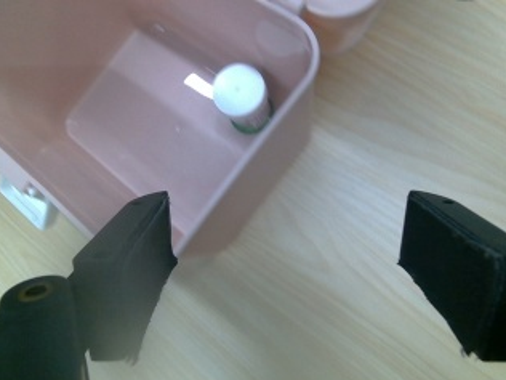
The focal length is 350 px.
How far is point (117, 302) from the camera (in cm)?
6.8
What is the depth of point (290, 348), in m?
0.282
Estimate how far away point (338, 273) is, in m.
0.283
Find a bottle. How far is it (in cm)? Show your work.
Pixel: (242, 97)
Opposite edges: (224, 114), (263, 79)
Size in pixels = sqrt((263 - 224)^2 + (114 - 79)^2) = 52 px
Physical size: about 3.8 cm
Distance = focal length * physical size / size in pixels = 350 * 3.8 / 52 = 25.6 cm
